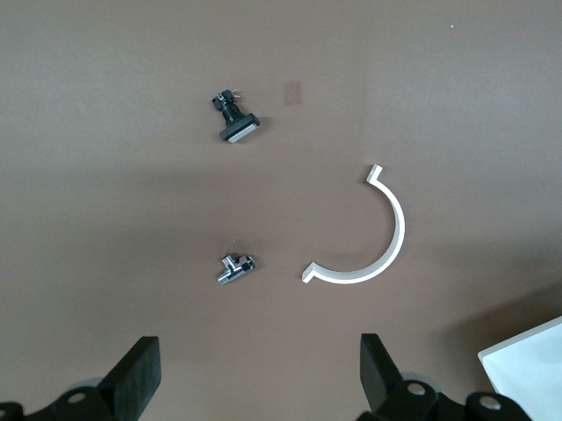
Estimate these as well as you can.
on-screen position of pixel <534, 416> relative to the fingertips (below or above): below
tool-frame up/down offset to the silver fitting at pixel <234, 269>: 4.9 cm down
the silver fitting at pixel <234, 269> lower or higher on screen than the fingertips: higher
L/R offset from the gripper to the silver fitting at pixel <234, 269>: 6.2 cm to the left
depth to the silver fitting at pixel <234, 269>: 50.0 cm
